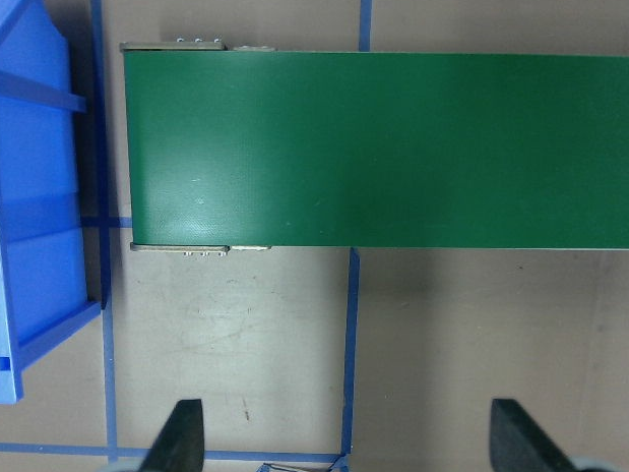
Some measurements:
Looking at point <483, 381> and point <274, 213>, what sits nearer the lens is point <274, 213>.
Comparing how far point <179, 54> and point <102, 56> are from the camera, the nearer is point <179, 54>.
By my estimate, point <126, 446> is 48.3 cm from the camera.
The distance from the camera to point <34, 390> is 47.5 cm.
The range from the camera to point <292, 32> is 42.3 cm.
Point <179, 54> and point <102, 56> sit about 11.5 cm from each other.
